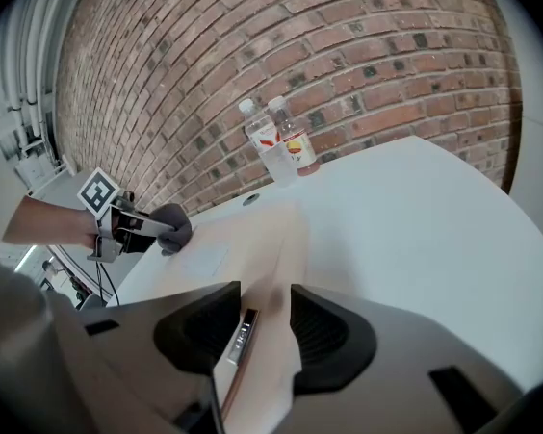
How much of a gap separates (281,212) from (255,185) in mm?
363

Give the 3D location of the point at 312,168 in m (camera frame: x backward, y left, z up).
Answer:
(-0.352, -0.105, 0.122)

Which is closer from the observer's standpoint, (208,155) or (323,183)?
(323,183)

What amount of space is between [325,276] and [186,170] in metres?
0.60

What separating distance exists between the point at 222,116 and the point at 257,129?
168mm

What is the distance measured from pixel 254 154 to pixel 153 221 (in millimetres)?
332

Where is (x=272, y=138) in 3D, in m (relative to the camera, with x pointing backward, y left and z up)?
(-0.301, -0.004, 0.177)

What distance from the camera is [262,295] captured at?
0.334ft

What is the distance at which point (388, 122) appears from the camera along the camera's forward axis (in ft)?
0.92

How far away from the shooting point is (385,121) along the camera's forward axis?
0.28m

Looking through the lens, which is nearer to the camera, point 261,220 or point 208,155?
point 261,220

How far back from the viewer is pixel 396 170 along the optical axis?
0.685 feet

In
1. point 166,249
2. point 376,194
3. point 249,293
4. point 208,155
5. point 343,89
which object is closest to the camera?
point 249,293

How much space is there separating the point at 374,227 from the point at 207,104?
504 mm

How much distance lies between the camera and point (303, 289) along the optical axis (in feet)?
0.30

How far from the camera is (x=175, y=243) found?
0.23 m

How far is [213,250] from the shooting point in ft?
0.52

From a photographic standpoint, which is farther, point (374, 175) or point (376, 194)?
point (374, 175)

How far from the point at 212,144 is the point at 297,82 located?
0.31m

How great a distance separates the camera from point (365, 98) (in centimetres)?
26.1

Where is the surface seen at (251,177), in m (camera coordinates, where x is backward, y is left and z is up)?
(-0.477, 0.066, 0.134)

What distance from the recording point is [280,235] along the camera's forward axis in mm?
131

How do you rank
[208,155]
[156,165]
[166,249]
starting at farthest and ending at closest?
[156,165]
[208,155]
[166,249]
